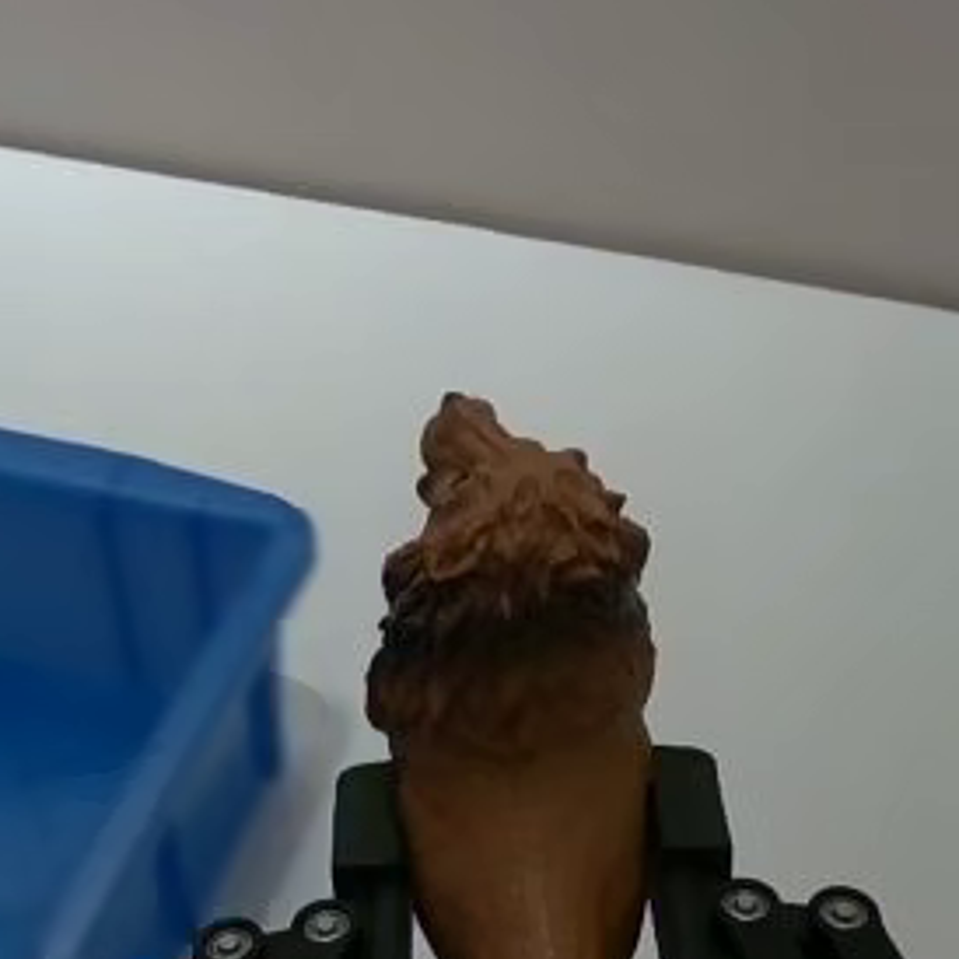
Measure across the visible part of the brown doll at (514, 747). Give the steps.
True size ≈ 3.1 cm
Endpoints: (388, 743), (647, 752)
Size in pixels = √((647 - 388)² + (752 - 743)²) = 259 px
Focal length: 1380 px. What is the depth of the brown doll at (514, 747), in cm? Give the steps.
Depth = focal length · true size / size in pixels = 1380 · 3.1 / 259 = 16.5 cm
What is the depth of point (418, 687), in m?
0.162
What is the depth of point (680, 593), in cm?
39.9
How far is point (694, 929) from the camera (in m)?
0.148
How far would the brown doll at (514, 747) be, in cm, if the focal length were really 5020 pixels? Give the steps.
Depth = focal length · true size / size in pixels = 5020 · 3.1 / 259 = 60.1 cm
